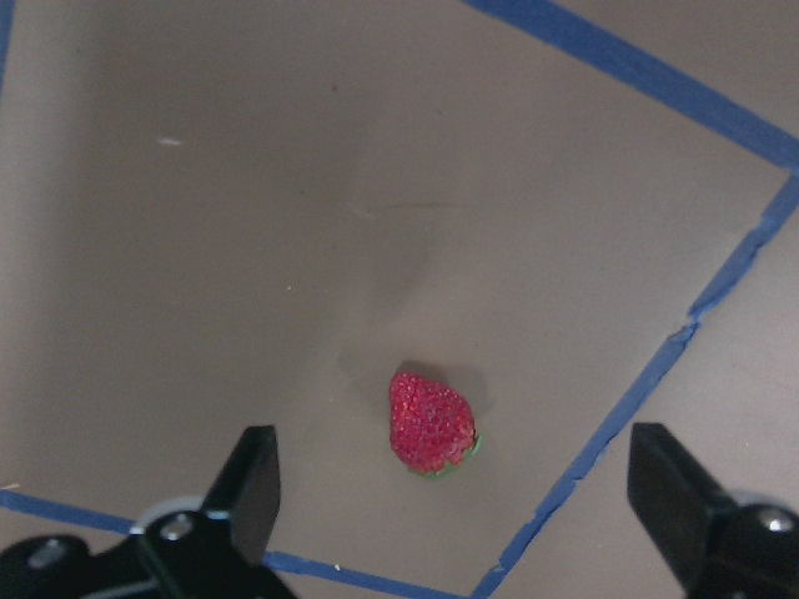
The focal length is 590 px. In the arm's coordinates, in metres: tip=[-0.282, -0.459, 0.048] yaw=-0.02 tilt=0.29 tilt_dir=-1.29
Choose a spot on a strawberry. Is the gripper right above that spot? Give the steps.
Strawberry: at (433, 436)
Going straight down, the gripper lands at: (430, 336)
Error right in the picture: about -0.001 m
Error up in the picture: about -0.025 m
Picture right, in the arm's axes = (cos(yaw), sin(yaw)) = (cos(-0.02), sin(-0.02)) = (1.000, -0.020)
Picture up, in the arm's axes = (-sin(yaw), cos(yaw)) = (0.020, 1.000)
Move = error right * picture right + error up * picture up = -0.001 * (1.000, -0.020) + (-0.025) * (0.020, 1.000) = (-0.002, -0.025) m
Goal = tip + move = (-0.282, -0.459) + (-0.002, -0.025) = (-0.284, -0.484) m
Distance to move = sqrt((-0.002)^2 + (-0.025)^2) = 0.025 m
Lined up (within 0.02 m)? 0.025 >= 0.02, so no
